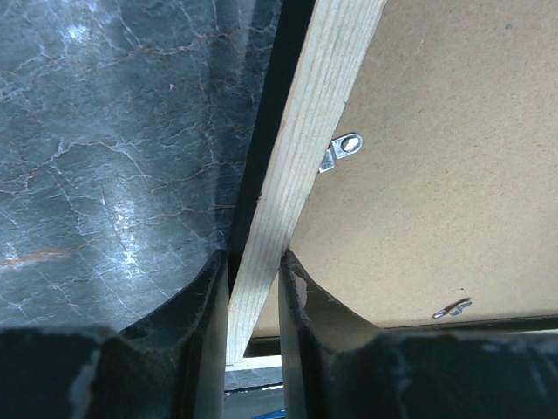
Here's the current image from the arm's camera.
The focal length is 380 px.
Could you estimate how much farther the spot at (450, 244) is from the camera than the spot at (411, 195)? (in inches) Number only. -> 1.3
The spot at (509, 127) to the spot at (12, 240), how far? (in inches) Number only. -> 7.1
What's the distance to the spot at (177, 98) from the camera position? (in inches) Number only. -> 4.1
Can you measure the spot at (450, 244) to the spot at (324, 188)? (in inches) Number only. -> 3.3
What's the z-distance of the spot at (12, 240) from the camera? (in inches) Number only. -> 4.9
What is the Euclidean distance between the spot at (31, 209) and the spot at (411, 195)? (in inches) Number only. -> 5.4
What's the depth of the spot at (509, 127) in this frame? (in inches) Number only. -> 5.4
